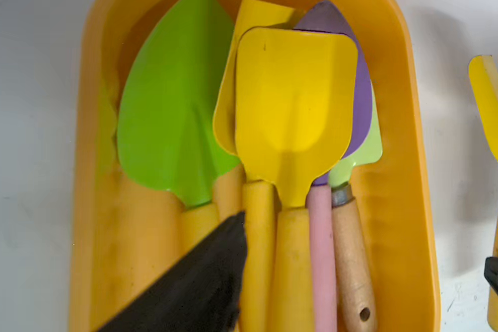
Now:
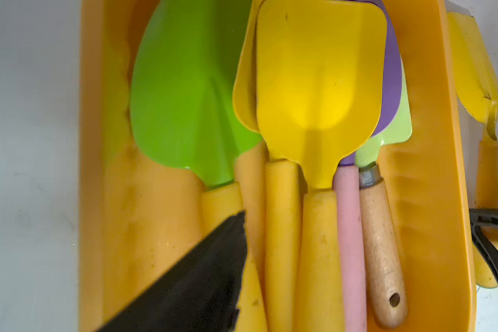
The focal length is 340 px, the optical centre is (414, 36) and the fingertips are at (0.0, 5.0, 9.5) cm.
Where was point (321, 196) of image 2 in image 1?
[294, 214]
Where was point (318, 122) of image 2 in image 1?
[293, 144]
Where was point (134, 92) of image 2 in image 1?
[121, 119]
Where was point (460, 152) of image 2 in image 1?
[426, 169]
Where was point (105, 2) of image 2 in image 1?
[103, 39]
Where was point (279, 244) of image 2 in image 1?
[253, 260]
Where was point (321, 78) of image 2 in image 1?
[296, 104]
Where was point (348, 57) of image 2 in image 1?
[321, 84]
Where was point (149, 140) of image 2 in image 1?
[134, 163]
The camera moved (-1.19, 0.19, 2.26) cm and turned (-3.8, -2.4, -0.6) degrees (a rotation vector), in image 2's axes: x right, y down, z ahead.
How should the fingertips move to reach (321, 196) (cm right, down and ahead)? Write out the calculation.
Same point in image 1: (294, 214)
Lens distortion: small, but non-square pixels can throw off triangulation
Depth by eye ≈ 17.7 cm
Right of the camera ≈ -4.9 cm
Down from the camera ≈ 7.8 cm
From the fingertips = (right, down, depth) - fingertips = (-4.9, 7.8, 17.7) - (0.0, 5.0, 9.5) = (-4.9, 2.8, 8.2) cm
Between the fingers? no
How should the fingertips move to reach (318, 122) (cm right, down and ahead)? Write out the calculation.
Same point in image 1: (293, 144)
Lens distortion: small
Without the rotation = (293, 144) rotated by (3.8, 2.4, 0.6) degrees = (310, 117)
Disparity in x = 310 - 318 = -8 px, too small to triangulate
Depth by eye ≈ 18.4 cm
Right of the camera ≈ -5.2 cm
Down from the camera ≈ 4.4 cm
From the fingertips = (right, down, depth) - fingertips = (-5.2, 4.4, 18.4) - (0.0, 5.0, 9.5) = (-5.2, -0.6, 8.9) cm
Between the fingers? no
